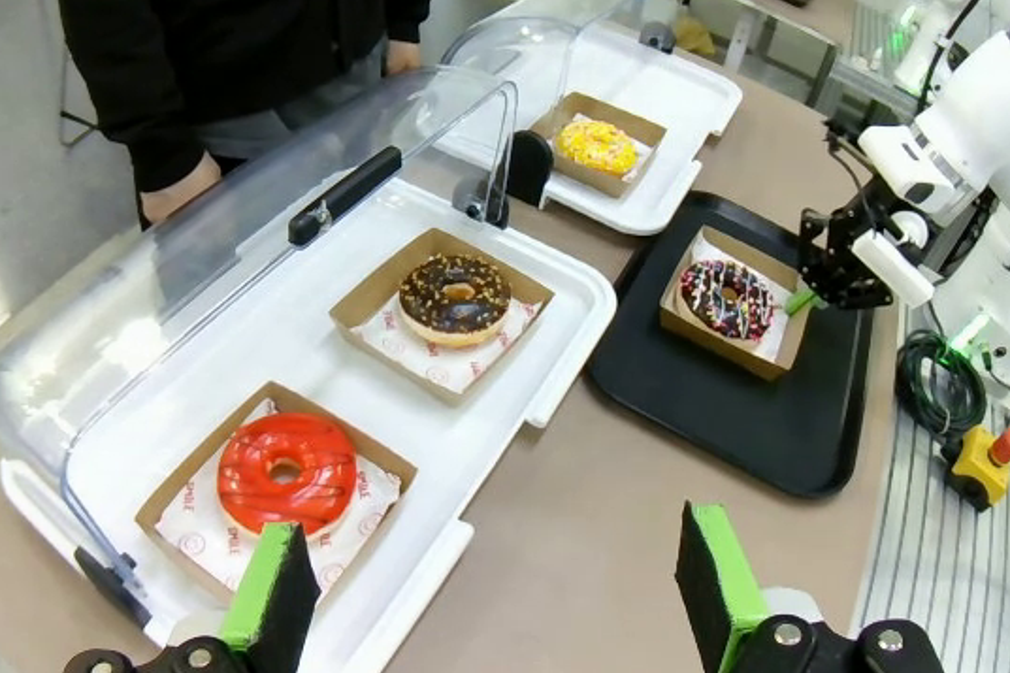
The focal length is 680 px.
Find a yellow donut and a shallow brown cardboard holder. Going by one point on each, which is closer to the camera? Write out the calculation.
Yellow donut: pixel (598, 146), depth ≈ 73.3 cm
Shallow brown cardboard holder: pixel (372, 293), depth ≈ 55.9 cm
Compare the depths: 55.9 < 73.3
Closer: shallow brown cardboard holder
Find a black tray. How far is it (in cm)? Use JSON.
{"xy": [792, 432], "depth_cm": 54.2}
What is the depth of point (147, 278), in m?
0.334
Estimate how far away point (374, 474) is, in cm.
45.5
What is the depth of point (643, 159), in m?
0.773
